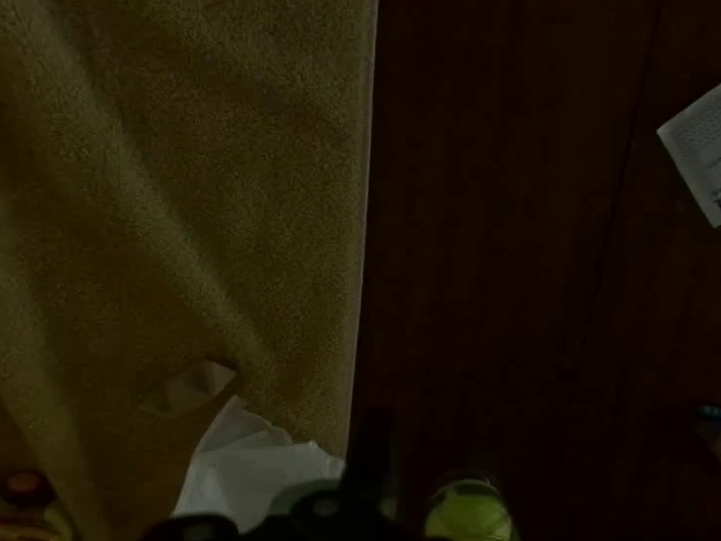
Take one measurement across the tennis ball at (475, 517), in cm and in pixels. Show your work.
Real size ~ 5.7 cm
Endpoints: (437, 500), (512, 535)
Size in pixels = sqrt((512 - 437)**2 + (535 - 500)**2) = 83 px
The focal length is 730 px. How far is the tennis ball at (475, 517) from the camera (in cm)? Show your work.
Distance = focal length * real size / size in pixels = 730 * 5.7 / 83 = 50.1 cm
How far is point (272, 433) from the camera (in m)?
0.503
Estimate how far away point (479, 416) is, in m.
0.542
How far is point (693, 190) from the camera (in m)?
0.470
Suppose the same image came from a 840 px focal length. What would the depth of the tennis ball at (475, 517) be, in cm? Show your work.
Distance = focal length * real size / size in pixels = 840 * 5.7 / 83 = 57.7 cm
